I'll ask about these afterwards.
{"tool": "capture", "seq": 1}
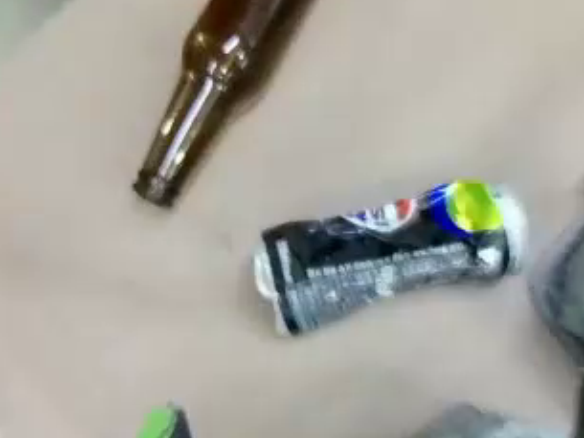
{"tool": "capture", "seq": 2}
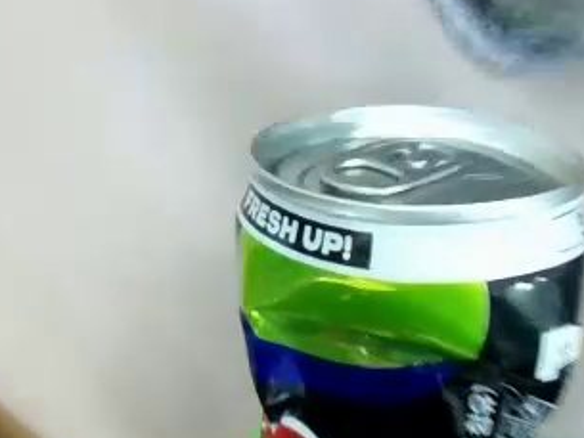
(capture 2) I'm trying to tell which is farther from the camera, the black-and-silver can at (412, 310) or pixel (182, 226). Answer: pixel (182, 226)
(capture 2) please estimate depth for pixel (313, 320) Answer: 0.104 m
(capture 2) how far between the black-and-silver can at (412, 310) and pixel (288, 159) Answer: 0.033 m
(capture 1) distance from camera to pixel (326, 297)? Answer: 0.330 m
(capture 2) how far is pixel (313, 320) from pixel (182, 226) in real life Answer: 0.113 m
